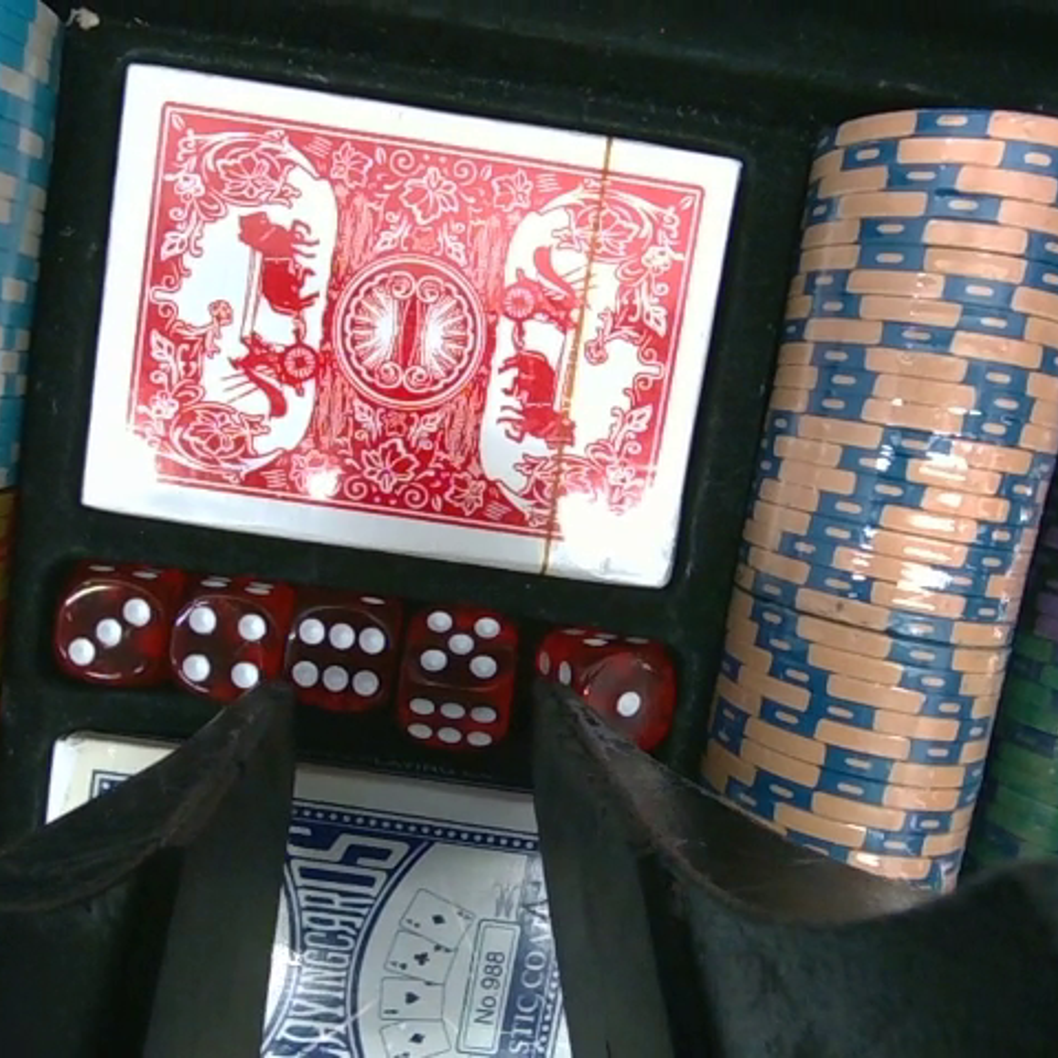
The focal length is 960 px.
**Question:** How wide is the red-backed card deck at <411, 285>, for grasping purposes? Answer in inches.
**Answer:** 2.5 inches.

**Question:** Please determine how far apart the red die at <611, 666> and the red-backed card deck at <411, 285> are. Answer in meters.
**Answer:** 0.065 meters.

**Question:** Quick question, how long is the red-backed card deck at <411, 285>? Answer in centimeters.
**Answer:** 9.0 centimeters.

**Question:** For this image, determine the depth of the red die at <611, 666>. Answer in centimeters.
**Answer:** 14.9 centimeters.

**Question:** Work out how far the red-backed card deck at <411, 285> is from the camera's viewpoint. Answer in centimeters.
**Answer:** 14.0 centimeters.

